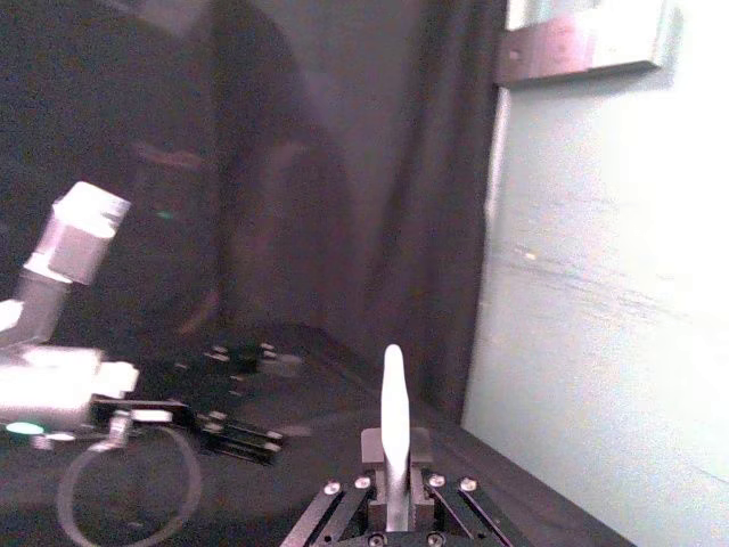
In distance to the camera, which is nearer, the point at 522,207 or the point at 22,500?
the point at 22,500

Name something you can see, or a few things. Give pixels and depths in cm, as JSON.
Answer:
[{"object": "spoon", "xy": [392, 403], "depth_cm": 15.1}]

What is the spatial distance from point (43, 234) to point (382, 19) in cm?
64.4

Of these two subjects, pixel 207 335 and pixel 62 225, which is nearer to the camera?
pixel 62 225

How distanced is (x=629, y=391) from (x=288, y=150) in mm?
674

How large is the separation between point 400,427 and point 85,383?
25.7 centimetres

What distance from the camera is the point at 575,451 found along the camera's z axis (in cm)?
75.1

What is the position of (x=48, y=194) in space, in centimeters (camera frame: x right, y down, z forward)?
(-46.2, -11.8, 65.1)

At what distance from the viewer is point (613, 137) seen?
68.2 centimetres

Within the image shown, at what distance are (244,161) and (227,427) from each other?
0.546 metres

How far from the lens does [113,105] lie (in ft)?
2.143

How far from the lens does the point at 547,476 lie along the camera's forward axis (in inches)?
31.41

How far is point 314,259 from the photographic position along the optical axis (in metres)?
0.859

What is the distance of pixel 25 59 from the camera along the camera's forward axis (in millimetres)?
604

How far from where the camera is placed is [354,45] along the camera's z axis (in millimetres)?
769

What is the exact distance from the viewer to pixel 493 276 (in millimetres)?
883

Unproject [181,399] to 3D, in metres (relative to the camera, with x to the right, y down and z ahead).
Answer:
(-0.133, 0.091, 0.325)

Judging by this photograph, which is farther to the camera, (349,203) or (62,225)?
(349,203)
